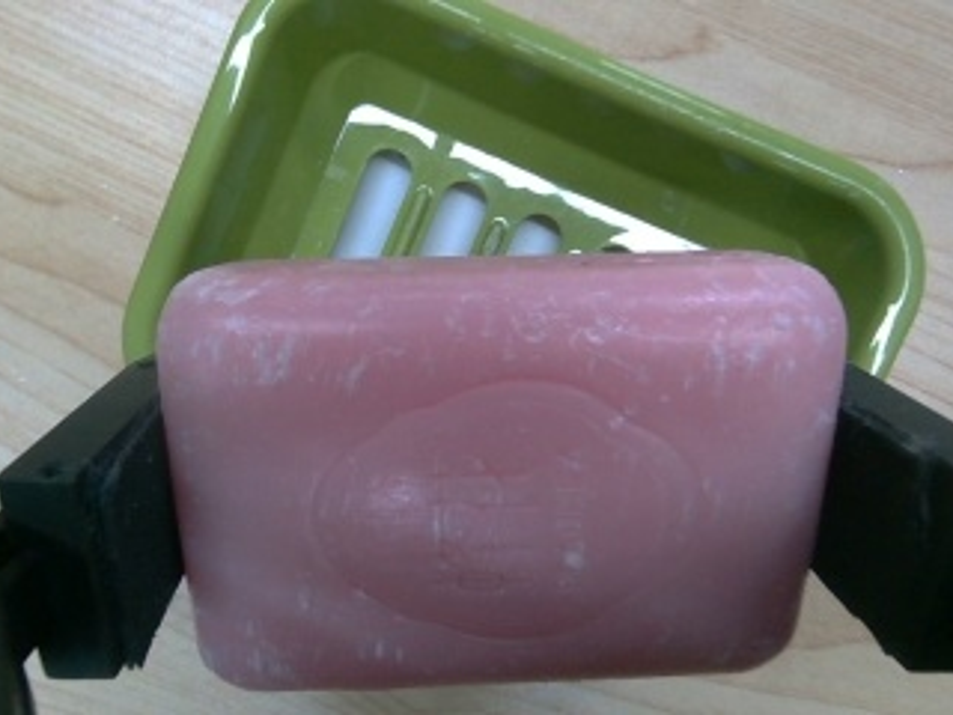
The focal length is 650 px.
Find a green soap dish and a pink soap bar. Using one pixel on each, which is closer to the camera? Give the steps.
Green soap dish: at (266, 180), depth ≈ 12.7 cm
Pink soap bar: at (504, 460), depth ≈ 6.8 cm
Compare the depths: 6.8 < 12.7
Closer: pink soap bar
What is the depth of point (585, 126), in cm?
11.9
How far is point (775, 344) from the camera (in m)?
0.066
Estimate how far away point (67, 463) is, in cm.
6.2
